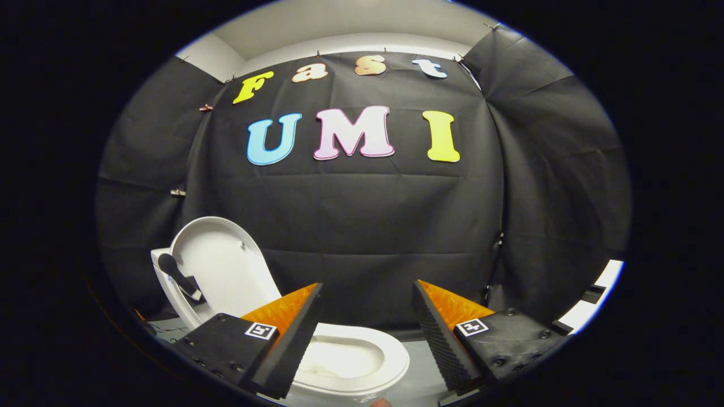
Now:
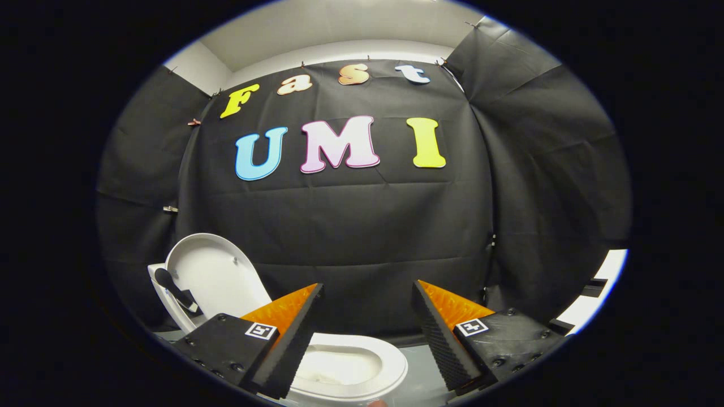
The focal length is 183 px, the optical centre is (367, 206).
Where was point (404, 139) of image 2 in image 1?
[419, 132]
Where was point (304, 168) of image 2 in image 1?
[317, 155]
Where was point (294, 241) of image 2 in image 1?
[303, 227]
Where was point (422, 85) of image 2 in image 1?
[439, 79]
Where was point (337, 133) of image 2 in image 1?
[352, 122]
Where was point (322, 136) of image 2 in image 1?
[336, 124]
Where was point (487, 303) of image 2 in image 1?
[489, 302]
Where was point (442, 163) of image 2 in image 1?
[456, 157]
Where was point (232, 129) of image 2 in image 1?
[244, 114]
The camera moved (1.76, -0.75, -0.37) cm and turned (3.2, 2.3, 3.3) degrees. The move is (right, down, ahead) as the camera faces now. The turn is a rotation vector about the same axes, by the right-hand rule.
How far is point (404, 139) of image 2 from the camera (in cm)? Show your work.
Same point in image 1: (419, 132)
Lens distortion: too large to triangulate
Estimated depth ≈ 77.9 cm
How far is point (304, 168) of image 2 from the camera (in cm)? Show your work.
Same point in image 1: (317, 155)
Lens distortion: too large to triangulate
Estimated depth ≈ 77.0 cm
